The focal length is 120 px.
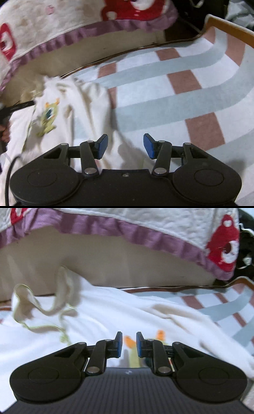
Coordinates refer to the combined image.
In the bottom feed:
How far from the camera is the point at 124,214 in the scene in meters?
0.20

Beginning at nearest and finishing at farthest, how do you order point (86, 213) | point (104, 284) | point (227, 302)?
point (86, 213), point (104, 284), point (227, 302)

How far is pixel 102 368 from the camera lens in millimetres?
64

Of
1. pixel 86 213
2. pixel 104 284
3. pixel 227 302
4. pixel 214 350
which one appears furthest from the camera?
pixel 227 302

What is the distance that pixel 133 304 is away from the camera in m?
0.31

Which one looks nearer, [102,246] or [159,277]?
[102,246]

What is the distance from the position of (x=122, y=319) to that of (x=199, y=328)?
191mm

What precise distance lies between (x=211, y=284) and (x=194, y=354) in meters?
0.53

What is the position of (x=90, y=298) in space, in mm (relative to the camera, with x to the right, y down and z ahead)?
(-91, -32, 299)

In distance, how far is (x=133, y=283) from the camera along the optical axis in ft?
1.16

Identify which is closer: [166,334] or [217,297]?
[166,334]

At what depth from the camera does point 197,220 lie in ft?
0.68

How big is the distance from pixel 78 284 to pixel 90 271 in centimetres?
4.7

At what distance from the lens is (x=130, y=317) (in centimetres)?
27.8

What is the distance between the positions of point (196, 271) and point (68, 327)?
43.8cm

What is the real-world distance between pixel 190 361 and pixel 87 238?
28.1 centimetres

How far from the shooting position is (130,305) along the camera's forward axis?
30.3 cm

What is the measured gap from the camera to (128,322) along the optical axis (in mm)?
268

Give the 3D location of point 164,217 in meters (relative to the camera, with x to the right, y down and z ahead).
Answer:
(0.087, -0.214, 0.206)

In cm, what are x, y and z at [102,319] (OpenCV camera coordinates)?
(-5.4, 1.9, 26.4)

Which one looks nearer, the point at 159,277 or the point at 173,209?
the point at 173,209

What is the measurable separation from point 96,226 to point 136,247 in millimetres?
109

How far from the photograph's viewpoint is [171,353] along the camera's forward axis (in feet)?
0.30
